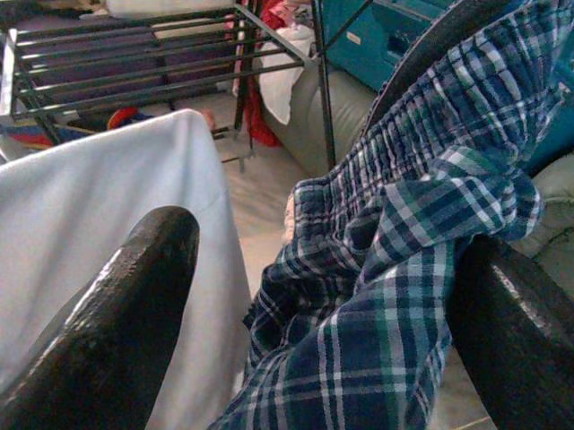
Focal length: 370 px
What's the distance to pixel (176, 297) from the camera position, in millimetres? Answer: It's about 81 mm away.
What's the distance to pixel (560, 24) from the camera position, in millimetres? Answer: It's about 90 mm away.
What's the distance to pixel (305, 375) from the camera position, in millimetres? Answer: It's about 75 mm away.
What's the distance to pixel (143, 331) from the camera position, in millimetres? Answer: It's about 67 mm away.
What's the distance to pixel (439, 361) from the camera position, in millimetres? Answer: It's about 72 mm away.
What's the distance to pixel (514, 46) from the camera position, in millimetres? Answer: It's about 92 mm away.
